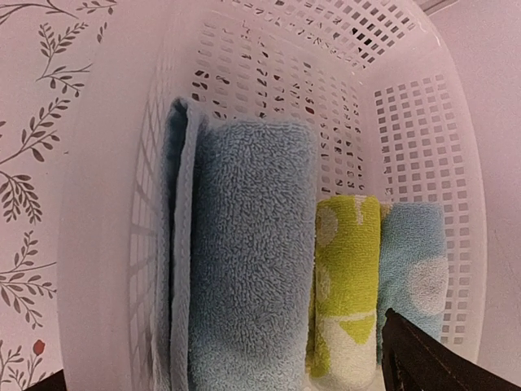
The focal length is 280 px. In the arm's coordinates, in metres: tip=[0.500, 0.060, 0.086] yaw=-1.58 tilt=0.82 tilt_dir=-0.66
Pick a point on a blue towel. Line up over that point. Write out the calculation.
Blue towel: pixel (257, 281)
Spot straight below the gripper: (197, 301)
Offset right in the picture ≈ -0.004 m
Offset up in the picture ≈ 0.021 m
Picture right, in the arm's axes = (cos(yaw), sin(yaw)) = (cos(-1.58), sin(-1.58)) = (-0.009, -1.000)
Picture up, in the arm's axes = (-sin(yaw), cos(yaw)) = (1.000, -0.009)
Move = offset right · picture right + offset up · picture up = -0.004 · (-0.009, -1.000) + 0.021 · (1.000, -0.009) = (0.021, 0.004) m
Target = tip + move = (0.500, 0.060) + (0.021, 0.004) = (0.521, 0.064) m
Length of the move = √(0.021² + 0.004²) = 0.021 m
Lined up before moving (within 0.02 m)? 0.021 ≥ 0.02, so no
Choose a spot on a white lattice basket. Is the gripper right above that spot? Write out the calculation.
White lattice basket: pixel (362, 69)
Spot straight below the gripper: (197, 301)
Offset right in the picture ≈ 0.168 m
Offset up in the picture ≈ 0.213 m
Picture right, in the arm's axes = (cos(yaw), sin(yaw)) = (cos(-1.58), sin(-1.58)) = (-0.009, -1.000)
Picture up, in the arm's axes = (-sin(yaw), cos(yaw)) = (1.000, -0.009)
Move = offset right · picture right + offset up · picture up = 0.168 · (-0.009, -1.000) + 0.213 · (1.000, -0.009) = (0.211, -0.170) m
Target = tip + move = (0.500, 0.060) + (0.211, -0.170) = (0.711, -0.110) m
Length of the move = √(0.211² + (-0.170)²) = 0.271 m
Lined up (within 0.02 m)? 0.271 ≥ 0.02, so no
